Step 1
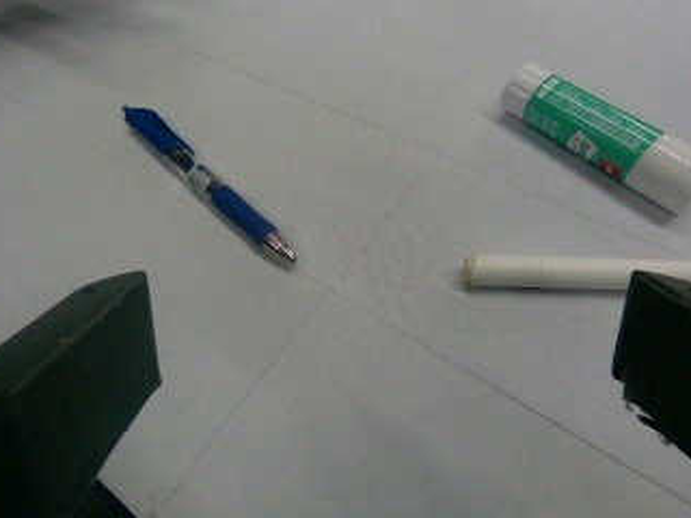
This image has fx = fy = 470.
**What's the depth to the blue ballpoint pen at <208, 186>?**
226 millimetres.

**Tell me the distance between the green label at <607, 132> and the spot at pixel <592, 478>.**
143 millimetres.

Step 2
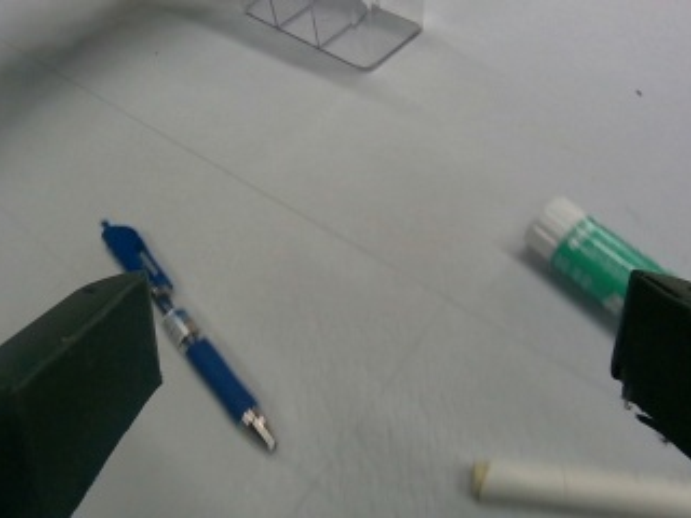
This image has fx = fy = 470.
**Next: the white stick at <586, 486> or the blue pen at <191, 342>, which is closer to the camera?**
The white stick.

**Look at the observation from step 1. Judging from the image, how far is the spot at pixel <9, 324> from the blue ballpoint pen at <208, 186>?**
107 millimetres.

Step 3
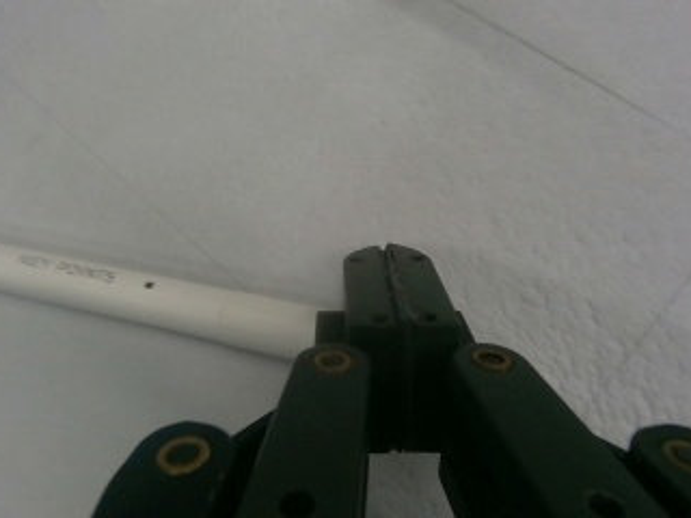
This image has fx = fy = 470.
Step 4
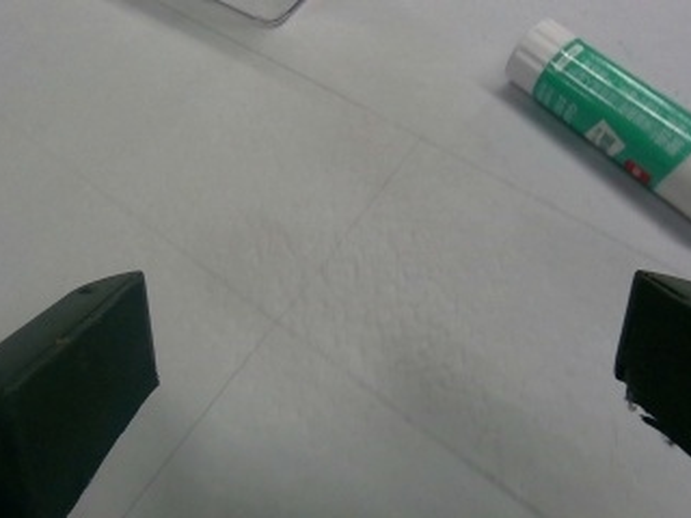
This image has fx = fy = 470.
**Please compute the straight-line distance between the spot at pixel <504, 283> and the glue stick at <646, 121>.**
72 millimetres.

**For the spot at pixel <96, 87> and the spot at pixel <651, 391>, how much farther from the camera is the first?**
127 millimetres.

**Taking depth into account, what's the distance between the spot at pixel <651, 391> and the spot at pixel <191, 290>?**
142 millimetres.

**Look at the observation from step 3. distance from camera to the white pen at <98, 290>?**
125 millimetres.

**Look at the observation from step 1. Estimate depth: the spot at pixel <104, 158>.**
255 millimetres.

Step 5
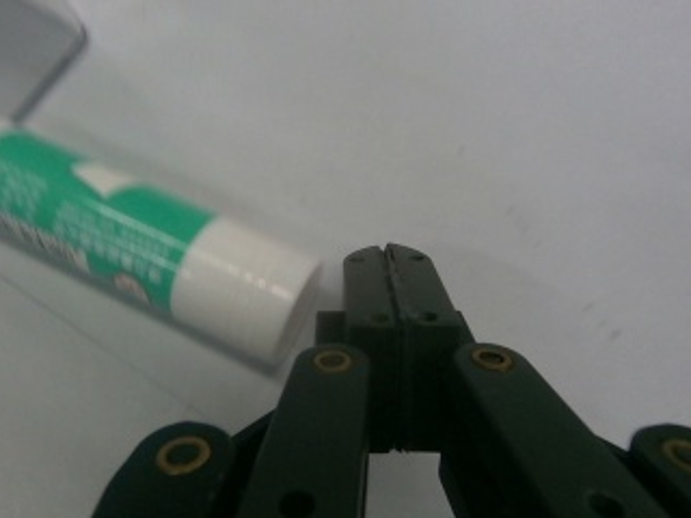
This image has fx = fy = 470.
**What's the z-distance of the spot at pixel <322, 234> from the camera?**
126 millimetres.

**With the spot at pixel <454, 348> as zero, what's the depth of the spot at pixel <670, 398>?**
40 millimetres.

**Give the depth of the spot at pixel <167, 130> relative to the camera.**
133 millimetres.

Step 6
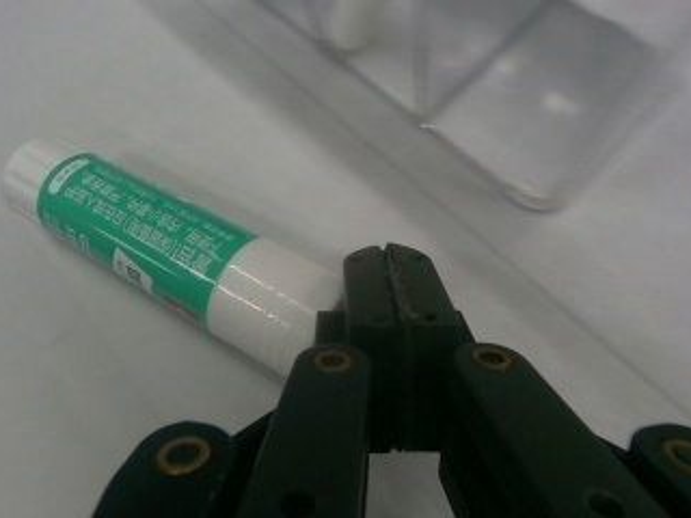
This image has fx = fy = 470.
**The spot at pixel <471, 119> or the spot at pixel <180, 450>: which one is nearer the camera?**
The spot at pixel <180, 450>.

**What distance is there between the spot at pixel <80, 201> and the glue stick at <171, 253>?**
32 millimetres.

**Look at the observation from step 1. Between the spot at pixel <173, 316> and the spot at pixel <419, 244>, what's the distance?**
112 millimetres.

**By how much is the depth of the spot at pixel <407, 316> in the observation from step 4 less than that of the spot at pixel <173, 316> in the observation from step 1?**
39 millimetres.

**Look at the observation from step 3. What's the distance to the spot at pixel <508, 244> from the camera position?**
110 millimetres.

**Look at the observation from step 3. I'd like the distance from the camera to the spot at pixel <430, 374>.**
74 millimetres.

